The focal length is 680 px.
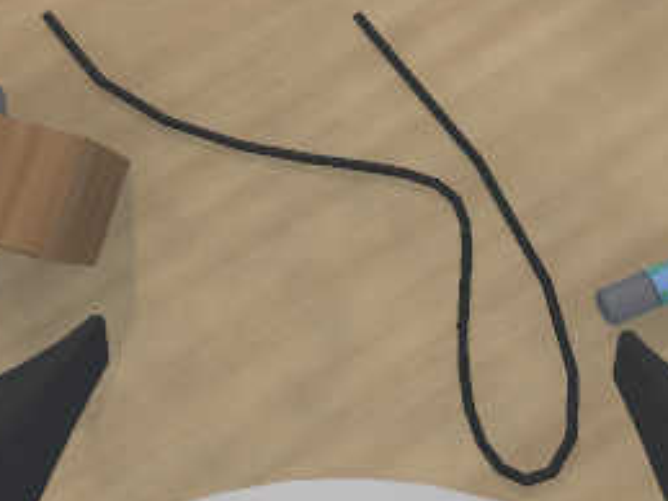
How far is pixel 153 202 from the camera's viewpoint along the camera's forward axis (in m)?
0.208

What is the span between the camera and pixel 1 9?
217 millimetres

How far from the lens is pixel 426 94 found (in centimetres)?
19.9

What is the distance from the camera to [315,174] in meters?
0.204

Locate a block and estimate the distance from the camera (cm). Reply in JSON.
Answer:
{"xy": [29, 189], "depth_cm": 17.7}

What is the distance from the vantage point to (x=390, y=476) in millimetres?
196

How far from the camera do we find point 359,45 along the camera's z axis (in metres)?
0.205

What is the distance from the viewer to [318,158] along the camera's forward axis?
0.201 meters

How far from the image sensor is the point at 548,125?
19.8 cm
